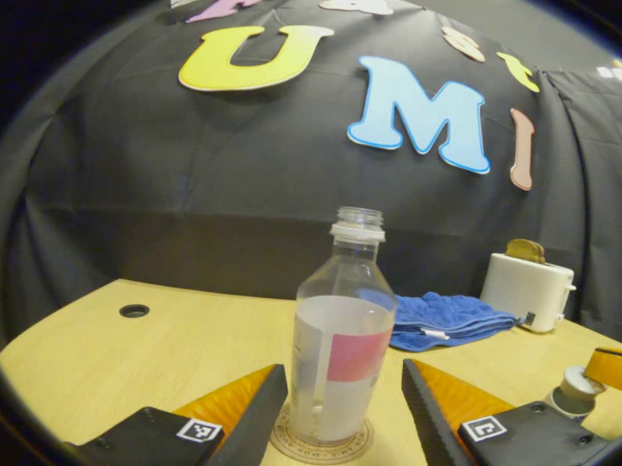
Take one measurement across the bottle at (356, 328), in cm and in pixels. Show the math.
Physical span: about 5.2 cm
Edges: (295, 321), (391, 333)
Span in pixels = sqrt((391 - 295)^2 + (333 - 321)^2) = 97 px
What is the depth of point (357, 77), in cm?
42.1
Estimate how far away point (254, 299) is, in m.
0.47
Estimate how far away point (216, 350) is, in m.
0.28
